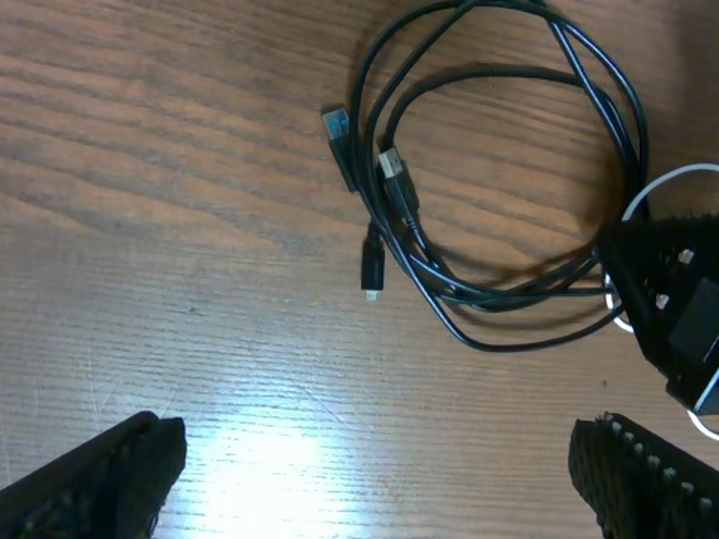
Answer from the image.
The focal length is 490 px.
Depth reading at the spot at pixel (363,306), in millimetres?

Roughly 254 millimeters from the viewpoint.

Distance of the spot at pixel (349,306) relative to the spot at pixel (448,65), in millimetres?

Roughly 133 millimeters in a straight line.

depth from camera for the spot at pixel (198,183)
(Unit: millimetres)

Estimated at 232 millimeters.

Say how far the spot at pixel (352,509) is from the spot at pixel (198,183). (Unit: millimetres)

191 millimeters or so.

Say the depth of the spot at pixel (349,306). (Unit: millimetres)

Depth: 252 millimeters.

Is the separation between the spot at pixel (204,316) and the camera under 100 millimeters?

No.

What's the distance to the spot at pixel (448,65) from the camera position, in millimetres?

About 245 millimeters from the camera.

